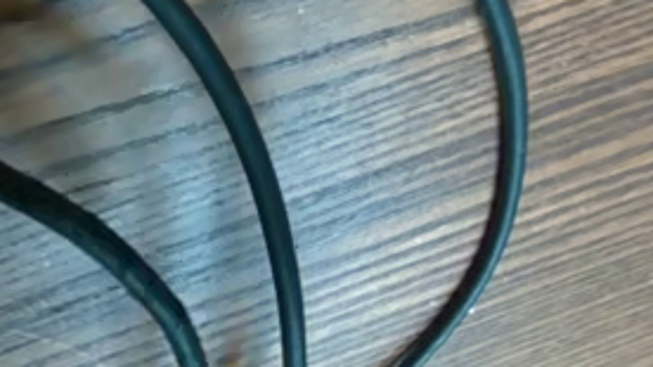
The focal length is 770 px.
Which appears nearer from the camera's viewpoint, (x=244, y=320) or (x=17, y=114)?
(x=17, y=114)

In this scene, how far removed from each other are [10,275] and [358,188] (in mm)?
51

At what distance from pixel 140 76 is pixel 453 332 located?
0.279 feet

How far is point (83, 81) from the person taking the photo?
89mm

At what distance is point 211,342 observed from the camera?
0.13m

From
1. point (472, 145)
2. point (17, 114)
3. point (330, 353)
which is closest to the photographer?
point (17, 114)

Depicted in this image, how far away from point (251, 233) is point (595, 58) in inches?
2.19

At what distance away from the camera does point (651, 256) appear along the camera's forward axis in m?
0.15

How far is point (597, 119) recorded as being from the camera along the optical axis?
0.400 feet

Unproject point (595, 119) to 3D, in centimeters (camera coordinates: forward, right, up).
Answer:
(12.2, 4.2, 1.0)

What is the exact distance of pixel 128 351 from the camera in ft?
0.40

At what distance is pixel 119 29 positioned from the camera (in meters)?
0.09

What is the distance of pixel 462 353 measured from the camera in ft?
0.51

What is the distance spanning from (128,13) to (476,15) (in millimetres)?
44

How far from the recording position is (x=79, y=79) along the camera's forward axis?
88 millimetres

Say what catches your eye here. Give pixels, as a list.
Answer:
- looped cable [285,290]

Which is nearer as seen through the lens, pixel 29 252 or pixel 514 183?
pixel 29 252

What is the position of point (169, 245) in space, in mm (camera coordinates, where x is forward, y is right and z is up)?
(110, -23, -9)
